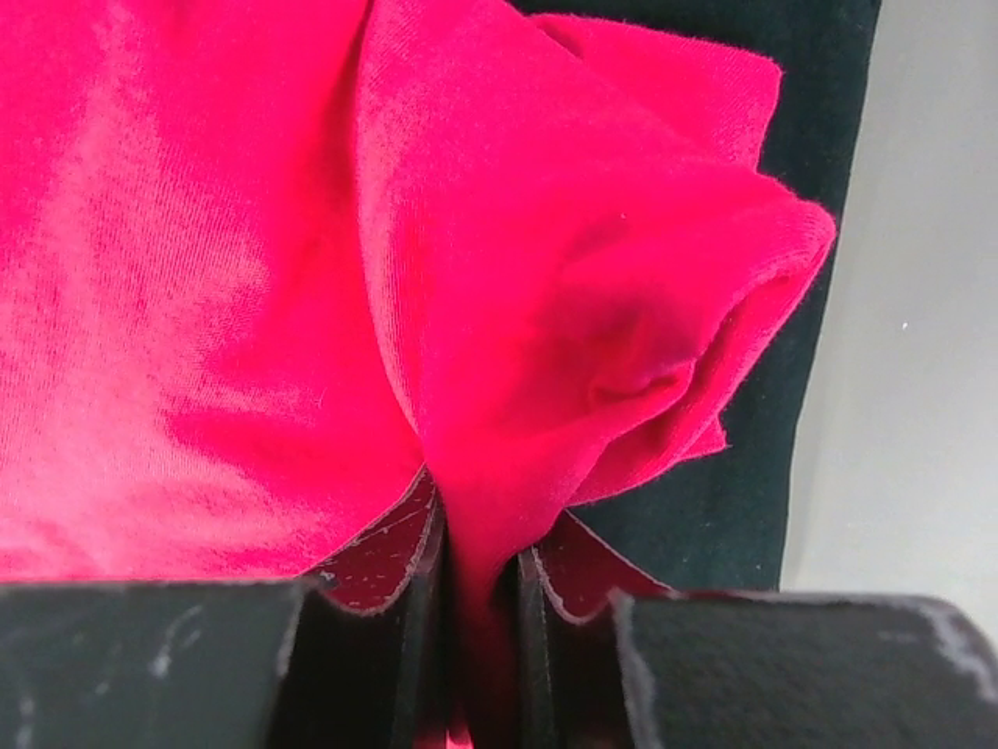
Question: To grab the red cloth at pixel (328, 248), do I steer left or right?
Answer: Left for the red cloth at pixel (328, 248).

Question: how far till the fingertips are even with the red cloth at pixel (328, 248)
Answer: Around 1.4 in to go.

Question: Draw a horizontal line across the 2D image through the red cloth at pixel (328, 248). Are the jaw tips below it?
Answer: Yes.

